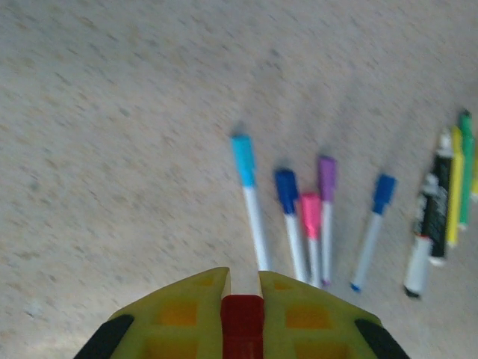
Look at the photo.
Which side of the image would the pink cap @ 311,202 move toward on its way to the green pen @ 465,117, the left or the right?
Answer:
right
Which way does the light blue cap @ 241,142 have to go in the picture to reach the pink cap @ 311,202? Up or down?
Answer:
down
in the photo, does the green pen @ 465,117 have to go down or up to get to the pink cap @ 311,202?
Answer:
down
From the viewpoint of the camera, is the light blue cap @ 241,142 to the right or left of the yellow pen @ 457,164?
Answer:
left
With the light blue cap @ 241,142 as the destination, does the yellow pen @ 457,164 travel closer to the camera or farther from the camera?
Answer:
closer
